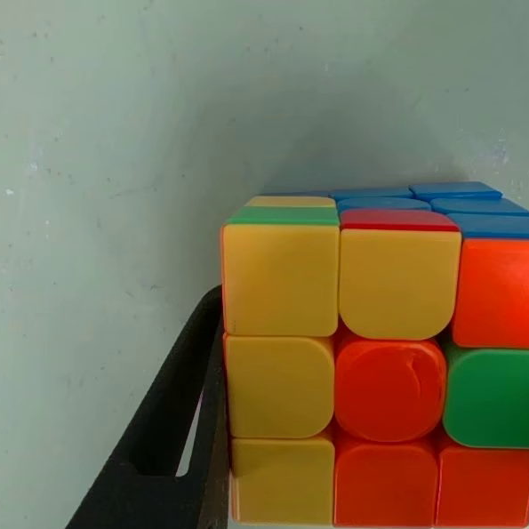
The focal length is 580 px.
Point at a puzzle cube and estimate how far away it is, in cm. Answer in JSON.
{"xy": [397, 243], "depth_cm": 9.6}
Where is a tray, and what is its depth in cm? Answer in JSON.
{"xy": [3, 180], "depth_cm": 13.6}
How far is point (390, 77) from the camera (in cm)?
13.6
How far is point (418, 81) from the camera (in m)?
0.137
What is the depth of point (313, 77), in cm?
13.5
